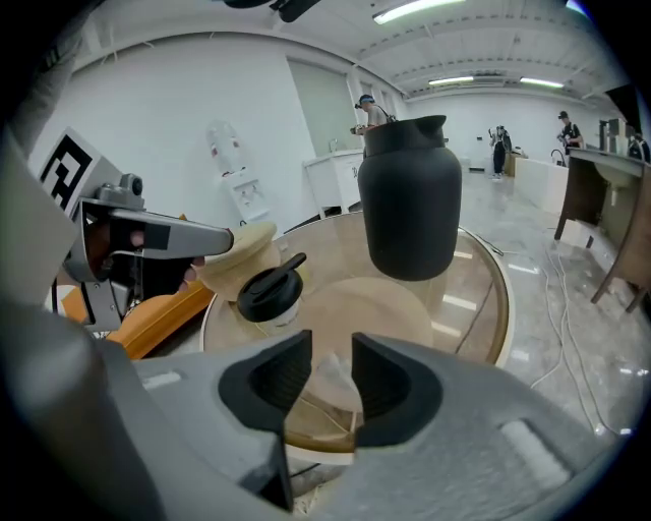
**Question:** Quick sanity check: the black teapot at pixel (410,198) more than 10 in out from the camera?
**Answer:** No

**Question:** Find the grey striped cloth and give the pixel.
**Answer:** I can't find the grey striped cloth in this picture.

